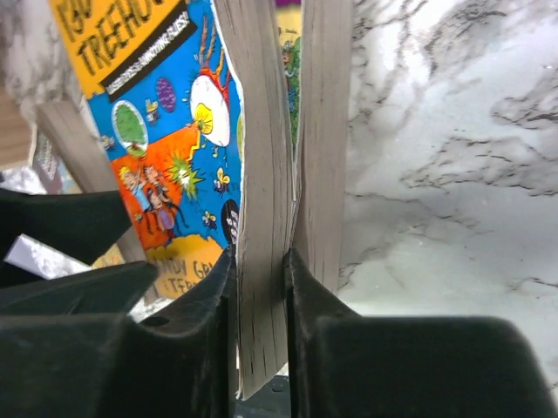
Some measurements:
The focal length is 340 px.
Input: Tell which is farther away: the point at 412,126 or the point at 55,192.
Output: the point at 55,192
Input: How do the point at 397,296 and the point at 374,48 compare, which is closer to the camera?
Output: the point at 374,48
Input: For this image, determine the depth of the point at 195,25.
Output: 119 mm
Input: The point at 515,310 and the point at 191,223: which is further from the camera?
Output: the point at 191,223
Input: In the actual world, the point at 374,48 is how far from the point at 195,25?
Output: 67 mm
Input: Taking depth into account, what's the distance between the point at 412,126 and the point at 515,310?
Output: 85 mm
